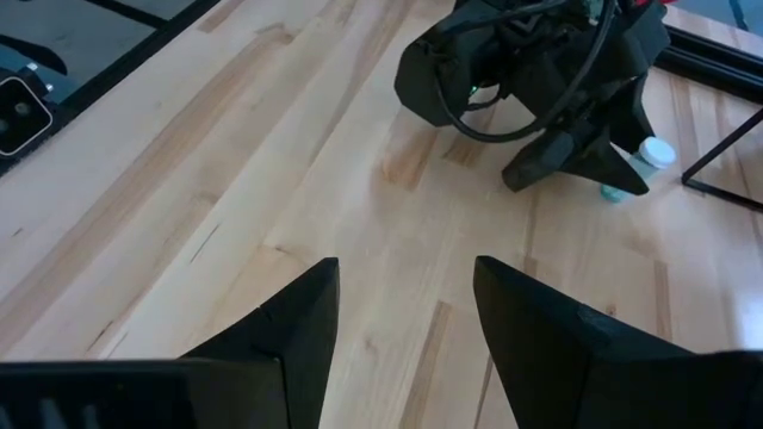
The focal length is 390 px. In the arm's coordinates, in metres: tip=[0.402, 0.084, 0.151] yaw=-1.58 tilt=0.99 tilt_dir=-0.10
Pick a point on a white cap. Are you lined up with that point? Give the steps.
White cap: pixel (658, 153)
Going straight down, the gripper lands at: (361, 392)
Error right in the picture ≈ 0.223 m
Error up in the picture ≈ 0.169 m
Picture right, in the arm's axes = (cos(yaw), sin(yaw)) = (cos(-1.58), sin(-1.58)) = (-0.009, -1.000)
Picture up, in the arm's axes = (-sin(yaw), cos(yaw)) = (1.000, -0.009)
Move = error right × picture right + error up × picture up = 0.223 × (-0.009, -1.000) + 0.169 × (1.000, -0.009) = (0.167, -0.225) m
Goal = tip + move = (0.402, 0.084) + (0.167, -0.225) = (0.569, -0.141) m
Length of the move = √(0.167² + (-0.225)²) = 0.280 m
Lined up (within 0.02 m)? 0.280 ≥ 0.02, so no
